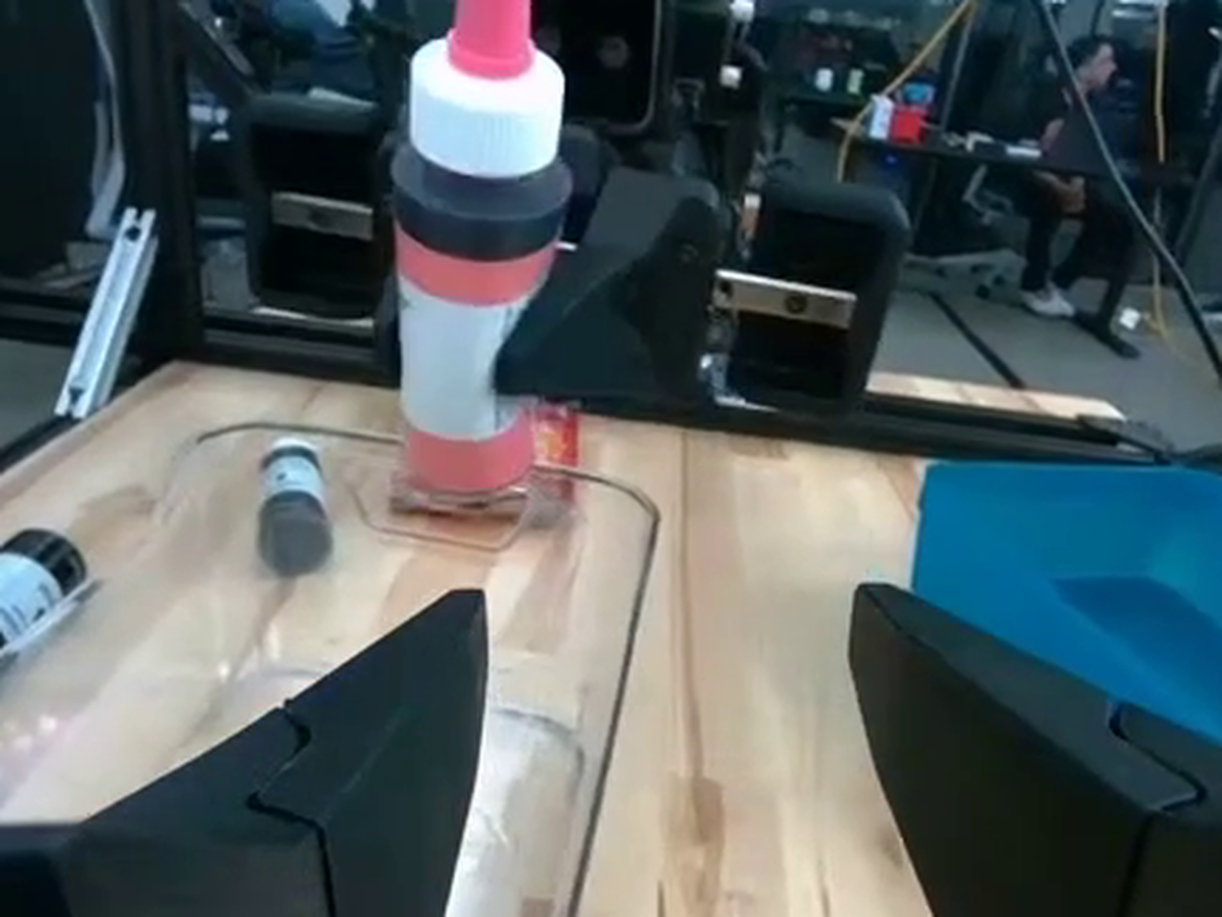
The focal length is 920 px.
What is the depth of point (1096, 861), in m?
0.06
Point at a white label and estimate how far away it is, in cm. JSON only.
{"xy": [9, 591], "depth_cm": 35.4}
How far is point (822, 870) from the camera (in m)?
0.32
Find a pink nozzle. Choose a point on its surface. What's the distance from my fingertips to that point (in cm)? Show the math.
Where the fingertips would meet: pixel (694, 636), depth ≈ 10.9 cm
Pink nozzle: pixel (486, 46), depth ≈ 15.1 cm
Ahead = object depth − fingertip depth = 15.1 − 10.9 = 4.2 cm
Right of the fingertips ≈ -3.0 cm
Down from the fingertips ≈ -9.0 cm
Total distance = √(ahead² + right² + down²) = √(4.2² + (-3.0)² + (-9.0)²) = 10.4 cm
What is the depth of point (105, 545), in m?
0.44
